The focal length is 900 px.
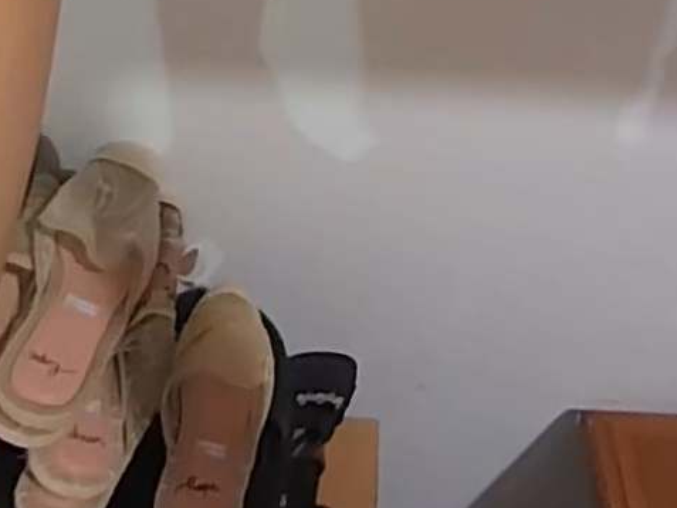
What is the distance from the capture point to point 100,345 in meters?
0.618

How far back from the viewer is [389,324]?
2.887ft

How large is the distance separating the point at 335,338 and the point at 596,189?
0.284 metres

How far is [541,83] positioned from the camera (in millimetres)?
701

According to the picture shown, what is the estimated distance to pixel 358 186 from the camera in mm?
766

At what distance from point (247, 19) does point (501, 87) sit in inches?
7.88

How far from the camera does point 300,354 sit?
2.945 ft

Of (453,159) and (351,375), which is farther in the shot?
(351,375)

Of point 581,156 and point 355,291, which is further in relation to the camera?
point 355,291

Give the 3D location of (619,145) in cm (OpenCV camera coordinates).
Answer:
(22.4, -8.7, 74.2)

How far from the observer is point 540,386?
95.3 cm

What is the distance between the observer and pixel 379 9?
66.4 cm

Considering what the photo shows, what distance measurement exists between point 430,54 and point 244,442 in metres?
0.324

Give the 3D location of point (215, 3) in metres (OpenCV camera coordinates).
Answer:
(-0.092, -0.185, 0.663)

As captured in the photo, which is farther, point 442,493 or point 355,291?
point 442,493

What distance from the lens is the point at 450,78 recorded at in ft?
2.283

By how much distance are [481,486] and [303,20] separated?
61.9 centimetres

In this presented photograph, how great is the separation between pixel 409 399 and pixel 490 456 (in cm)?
13.4

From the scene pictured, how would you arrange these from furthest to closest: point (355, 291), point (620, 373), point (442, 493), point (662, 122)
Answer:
point (442, 493)
point (620, 373)
point (355, 291)
point (662, 122)

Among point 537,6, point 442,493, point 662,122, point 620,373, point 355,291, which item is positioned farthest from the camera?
point 442,493

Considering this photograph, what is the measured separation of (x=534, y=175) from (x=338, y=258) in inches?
7.48

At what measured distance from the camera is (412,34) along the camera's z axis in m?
0.675

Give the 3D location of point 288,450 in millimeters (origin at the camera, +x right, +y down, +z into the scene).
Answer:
(-46, 179, 822)
